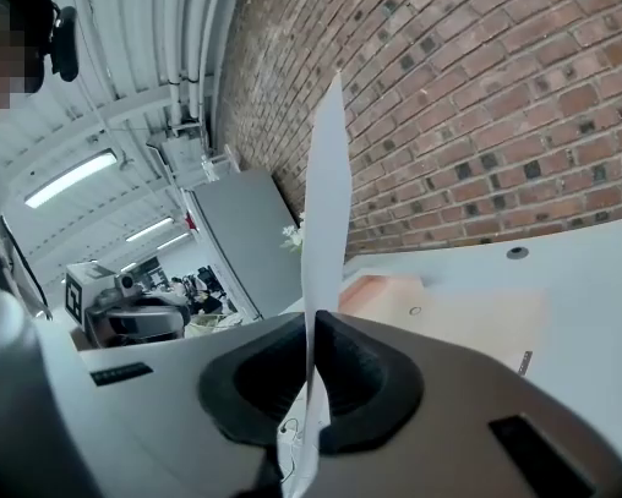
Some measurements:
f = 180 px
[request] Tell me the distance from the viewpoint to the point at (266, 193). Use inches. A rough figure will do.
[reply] The camera is 45 in from the point at (266, 193).
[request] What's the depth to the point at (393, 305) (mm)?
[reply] Maybe 473 mm.
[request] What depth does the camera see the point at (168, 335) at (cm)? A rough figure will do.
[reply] That's 18 cm.
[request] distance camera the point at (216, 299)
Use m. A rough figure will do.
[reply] The camera is 3.52 m from the point at (216, 299).
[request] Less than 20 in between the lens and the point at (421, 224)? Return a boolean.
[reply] false
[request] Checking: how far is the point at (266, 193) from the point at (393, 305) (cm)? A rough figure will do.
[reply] About 98 cm apart.
